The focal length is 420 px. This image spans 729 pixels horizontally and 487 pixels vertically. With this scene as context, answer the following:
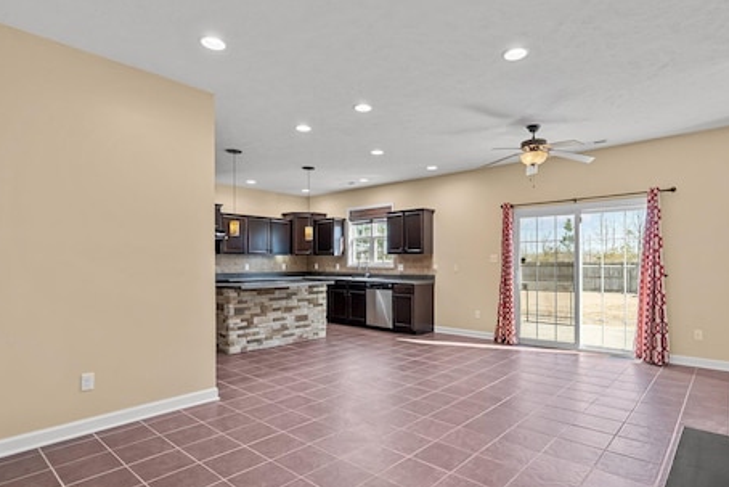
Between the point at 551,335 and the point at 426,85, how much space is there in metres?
4.27

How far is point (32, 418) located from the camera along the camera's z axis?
9.33 ft

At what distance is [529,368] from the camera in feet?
15.8

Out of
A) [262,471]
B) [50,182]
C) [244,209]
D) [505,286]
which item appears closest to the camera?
[262,471]

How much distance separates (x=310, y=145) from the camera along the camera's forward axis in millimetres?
5663

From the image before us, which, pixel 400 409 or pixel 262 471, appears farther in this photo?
pixel 400 409

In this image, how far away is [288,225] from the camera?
933 centimetres

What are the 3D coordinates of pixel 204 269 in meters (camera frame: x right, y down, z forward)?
(-1.42, 0.24, 3.76)

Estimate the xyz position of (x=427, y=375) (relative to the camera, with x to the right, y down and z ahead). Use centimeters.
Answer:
(72, 149, 459)

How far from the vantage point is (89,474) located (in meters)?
2.47

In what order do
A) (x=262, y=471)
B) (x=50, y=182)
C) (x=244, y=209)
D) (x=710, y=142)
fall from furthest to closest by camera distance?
1. (x=244, y=209)
2. (x=710, y=142)
3. (x=50, y=182)
4. (x=262, y=471)

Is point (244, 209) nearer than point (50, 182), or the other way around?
point (50, 182)

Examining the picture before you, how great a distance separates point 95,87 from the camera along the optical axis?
3205 millimetres

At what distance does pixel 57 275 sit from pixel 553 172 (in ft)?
19.3

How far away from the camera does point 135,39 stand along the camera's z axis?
2976 millimetres

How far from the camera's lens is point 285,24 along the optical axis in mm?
2792

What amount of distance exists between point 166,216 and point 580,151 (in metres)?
5.33

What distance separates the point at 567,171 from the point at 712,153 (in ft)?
5.27

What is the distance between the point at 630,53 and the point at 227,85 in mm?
3226

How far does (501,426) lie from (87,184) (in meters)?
3.60

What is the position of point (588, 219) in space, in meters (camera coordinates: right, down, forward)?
(3.14, -0.32, 5.73)

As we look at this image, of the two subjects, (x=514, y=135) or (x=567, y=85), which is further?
(x=514, y=135)

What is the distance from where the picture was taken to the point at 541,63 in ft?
10.7
